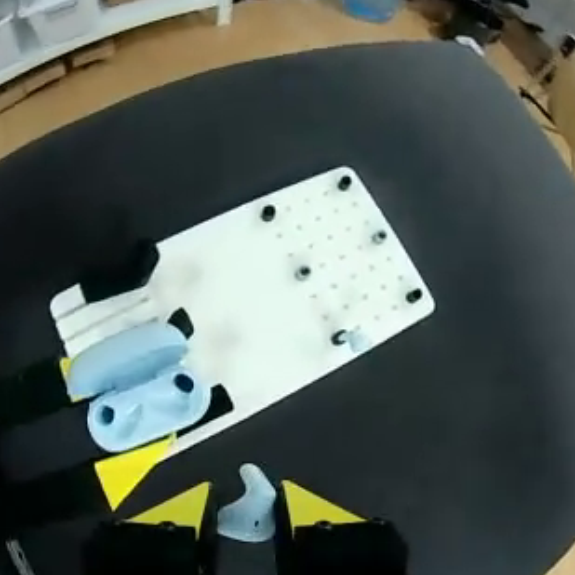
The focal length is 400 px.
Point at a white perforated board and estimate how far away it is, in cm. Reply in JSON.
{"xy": [265, 320], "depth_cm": 30.9}
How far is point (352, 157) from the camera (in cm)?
35.0
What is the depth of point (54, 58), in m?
1.146
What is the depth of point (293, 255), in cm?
32.0
